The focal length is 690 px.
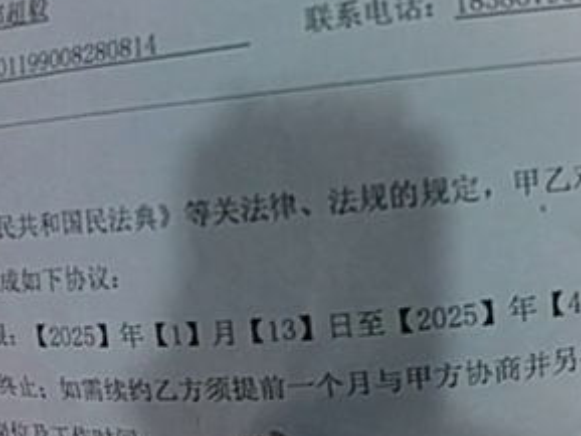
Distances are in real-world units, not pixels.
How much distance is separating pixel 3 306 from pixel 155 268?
0.030m

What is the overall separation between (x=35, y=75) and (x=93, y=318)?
0.132 feet

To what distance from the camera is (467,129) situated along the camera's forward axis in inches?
3.67

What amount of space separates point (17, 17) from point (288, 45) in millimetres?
49

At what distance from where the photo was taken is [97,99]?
4.13 inches

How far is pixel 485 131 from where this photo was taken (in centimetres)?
9.3

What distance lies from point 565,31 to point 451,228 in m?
0.033

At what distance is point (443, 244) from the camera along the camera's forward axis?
9.5 cm

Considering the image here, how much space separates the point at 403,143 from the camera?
9.5cm

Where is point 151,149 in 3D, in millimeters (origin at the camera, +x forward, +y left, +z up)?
(103, 21, 10)

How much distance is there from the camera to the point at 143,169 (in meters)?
0.103

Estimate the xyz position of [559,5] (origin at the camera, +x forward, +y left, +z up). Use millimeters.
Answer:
(90, -38, 30)

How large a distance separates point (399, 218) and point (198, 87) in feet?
0.116

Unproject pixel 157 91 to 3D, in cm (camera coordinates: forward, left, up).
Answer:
(10.3, 2.0, 1.9)

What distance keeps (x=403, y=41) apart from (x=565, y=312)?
4.5 centimetres

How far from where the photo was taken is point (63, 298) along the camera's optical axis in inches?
4.23

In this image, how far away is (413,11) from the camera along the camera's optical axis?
0.094 meters

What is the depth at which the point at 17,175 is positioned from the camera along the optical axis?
0.109 m
